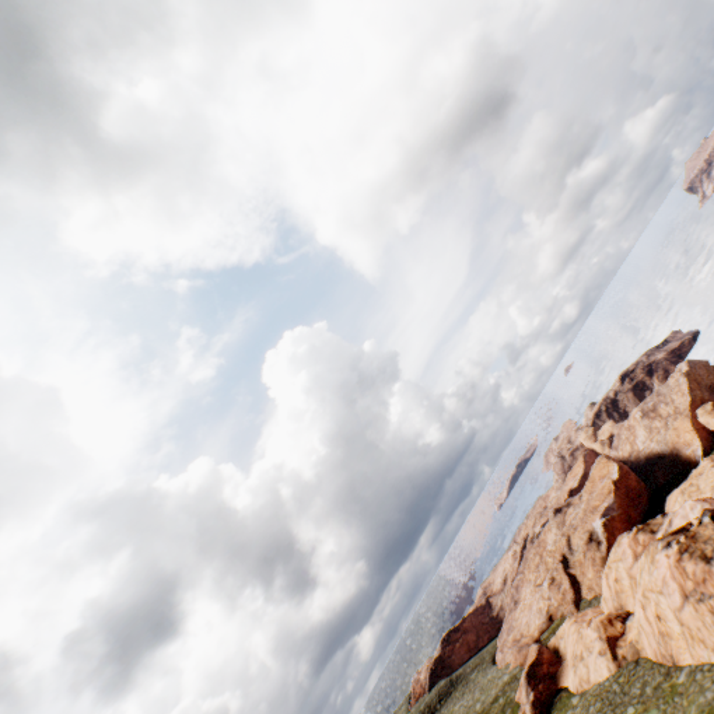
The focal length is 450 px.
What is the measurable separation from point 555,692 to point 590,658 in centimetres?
798

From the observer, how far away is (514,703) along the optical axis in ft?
175

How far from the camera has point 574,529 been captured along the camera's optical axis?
241 feet

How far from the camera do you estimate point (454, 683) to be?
259ft

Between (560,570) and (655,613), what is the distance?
3927 centimetres

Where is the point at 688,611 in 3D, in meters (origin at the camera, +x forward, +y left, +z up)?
(31.29, -23.71, -17.88)

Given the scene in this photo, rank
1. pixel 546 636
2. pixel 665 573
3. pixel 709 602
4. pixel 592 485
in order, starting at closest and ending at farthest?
pixel 709 602 → pixel 665 573 → pixel 546 636 → pixel 592 485

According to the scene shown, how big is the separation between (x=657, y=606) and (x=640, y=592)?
1.80 m

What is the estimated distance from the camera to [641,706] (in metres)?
31.8

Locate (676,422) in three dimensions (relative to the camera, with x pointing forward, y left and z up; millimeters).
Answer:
(74521, -55983, -11035)

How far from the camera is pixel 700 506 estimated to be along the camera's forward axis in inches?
1645

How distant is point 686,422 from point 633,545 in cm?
3703

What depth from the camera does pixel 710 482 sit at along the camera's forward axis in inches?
1967

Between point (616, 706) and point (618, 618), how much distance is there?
1061 centimetres

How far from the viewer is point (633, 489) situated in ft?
236

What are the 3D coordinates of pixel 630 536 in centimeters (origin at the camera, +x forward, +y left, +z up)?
(4805, -3019, -1940)

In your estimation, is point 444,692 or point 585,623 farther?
point 444,692

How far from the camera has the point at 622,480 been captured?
71593 mm

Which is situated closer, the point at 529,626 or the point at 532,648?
the point at 532,648

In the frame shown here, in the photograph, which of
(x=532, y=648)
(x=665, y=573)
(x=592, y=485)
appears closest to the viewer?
(x=665, y=573)

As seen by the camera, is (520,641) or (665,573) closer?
(665,573)

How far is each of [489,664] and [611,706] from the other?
46.2m

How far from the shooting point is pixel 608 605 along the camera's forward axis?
48.7 meters
